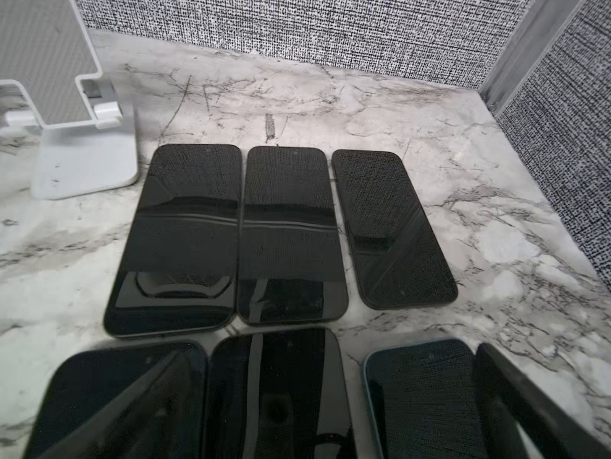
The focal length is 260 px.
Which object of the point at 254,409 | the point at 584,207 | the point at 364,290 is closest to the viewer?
the point at 254,409

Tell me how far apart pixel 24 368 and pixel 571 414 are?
0.302 metres

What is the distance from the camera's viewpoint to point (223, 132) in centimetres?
25.2

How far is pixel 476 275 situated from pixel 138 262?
0.239m

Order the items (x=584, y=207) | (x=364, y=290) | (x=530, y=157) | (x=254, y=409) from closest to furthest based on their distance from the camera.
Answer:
(x=254, y=409)
(x=364, y=290)
(x=584, y=207)
(x=530, y=157)

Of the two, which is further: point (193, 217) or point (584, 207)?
point (584, 207)

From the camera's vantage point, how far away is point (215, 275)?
0.166 m

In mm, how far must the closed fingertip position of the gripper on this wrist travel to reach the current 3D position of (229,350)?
65

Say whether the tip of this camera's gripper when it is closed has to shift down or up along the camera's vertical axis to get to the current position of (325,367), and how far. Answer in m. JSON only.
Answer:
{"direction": "down", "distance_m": 0.023}

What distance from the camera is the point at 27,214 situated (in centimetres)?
18.2

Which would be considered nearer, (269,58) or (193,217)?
(193,217)

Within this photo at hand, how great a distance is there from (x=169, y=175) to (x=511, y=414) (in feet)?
0.749

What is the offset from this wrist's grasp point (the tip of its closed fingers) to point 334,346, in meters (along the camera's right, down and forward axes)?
(0.014, 0.015, 0.053)

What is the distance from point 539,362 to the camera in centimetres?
16.4

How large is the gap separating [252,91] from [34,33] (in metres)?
0.177

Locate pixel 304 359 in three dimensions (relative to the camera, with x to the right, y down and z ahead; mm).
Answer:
(0, 67, 144)

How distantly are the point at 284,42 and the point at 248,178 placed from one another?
0.892ft

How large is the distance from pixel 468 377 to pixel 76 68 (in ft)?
0.889

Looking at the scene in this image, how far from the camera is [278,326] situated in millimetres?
158

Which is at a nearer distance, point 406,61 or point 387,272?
point 387,272

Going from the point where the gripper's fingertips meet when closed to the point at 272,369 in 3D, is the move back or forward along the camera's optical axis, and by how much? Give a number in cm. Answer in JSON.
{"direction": "forward", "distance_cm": 4.4}

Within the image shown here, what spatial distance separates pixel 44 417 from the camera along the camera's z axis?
0.399ft

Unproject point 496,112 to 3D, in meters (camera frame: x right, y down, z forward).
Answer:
(0.307, -0.175, 0.395)

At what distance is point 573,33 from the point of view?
11.82 inches

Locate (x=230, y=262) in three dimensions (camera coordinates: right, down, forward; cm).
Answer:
(-4.9, 2.0, 17.1)

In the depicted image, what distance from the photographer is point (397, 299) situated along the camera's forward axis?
0.167 metres

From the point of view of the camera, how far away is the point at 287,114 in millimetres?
279
